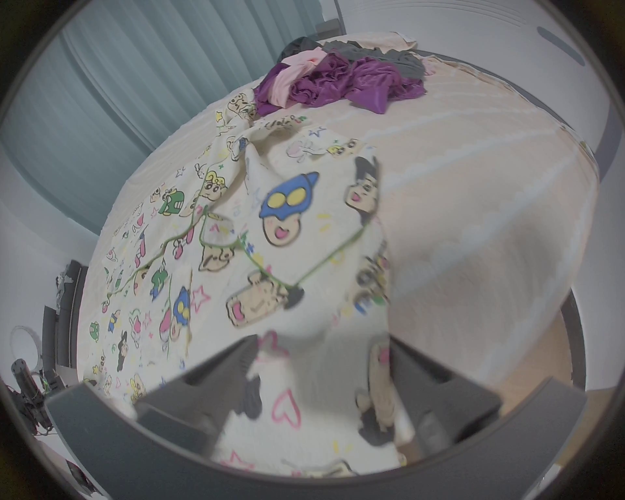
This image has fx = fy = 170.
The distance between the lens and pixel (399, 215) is 118 mm.
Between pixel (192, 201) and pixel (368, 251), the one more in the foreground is pixel (368, 251).
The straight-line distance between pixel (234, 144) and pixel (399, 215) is 210 mm.
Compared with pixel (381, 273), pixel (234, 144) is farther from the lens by 84 mm.
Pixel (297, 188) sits 116 mm from the camera.
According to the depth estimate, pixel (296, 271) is 109 mm from the camera.
